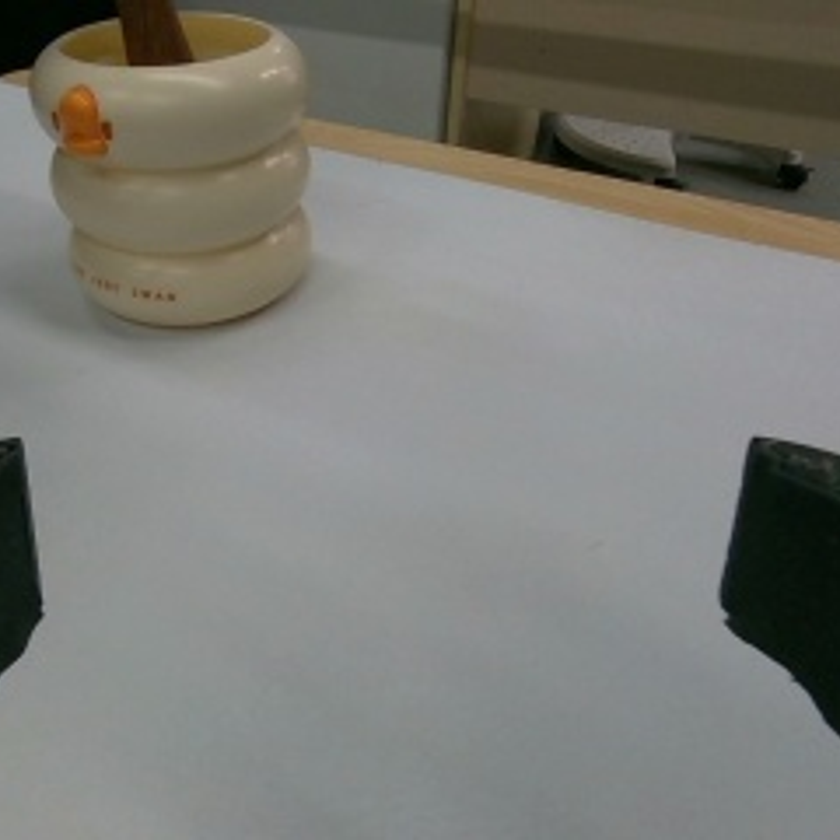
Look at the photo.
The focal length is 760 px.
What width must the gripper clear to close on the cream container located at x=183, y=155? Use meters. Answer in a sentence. Edge to edge, the cream container located at x=183, y=155 spans 0.098 meters.
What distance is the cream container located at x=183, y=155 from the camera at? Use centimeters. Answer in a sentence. Relative to the camera, the cream container located at x=183, y=155 sits at a depth of 26.1 centimeters.
